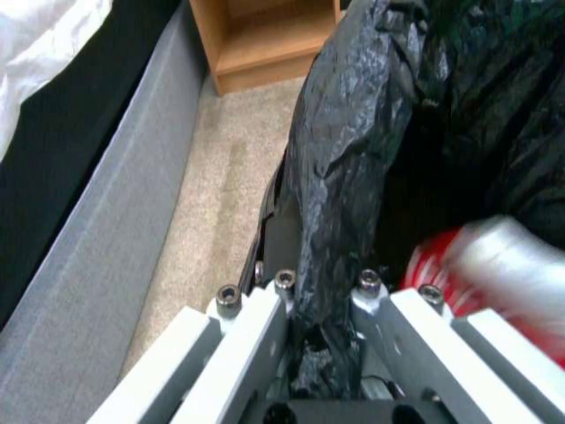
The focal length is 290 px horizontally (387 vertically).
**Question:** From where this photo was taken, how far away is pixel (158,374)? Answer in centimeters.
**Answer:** About 7.0 cm.

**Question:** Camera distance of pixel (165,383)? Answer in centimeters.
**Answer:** Close to 6.8 cm.

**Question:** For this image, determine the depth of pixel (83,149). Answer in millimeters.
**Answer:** It's roughly 503 mm from the lens.

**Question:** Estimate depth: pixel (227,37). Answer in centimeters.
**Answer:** Depth: 100.3 cm.

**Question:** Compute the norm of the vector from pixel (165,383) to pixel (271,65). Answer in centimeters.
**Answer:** Best guess: 89.3 cm.

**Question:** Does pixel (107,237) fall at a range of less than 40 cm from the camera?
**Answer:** no

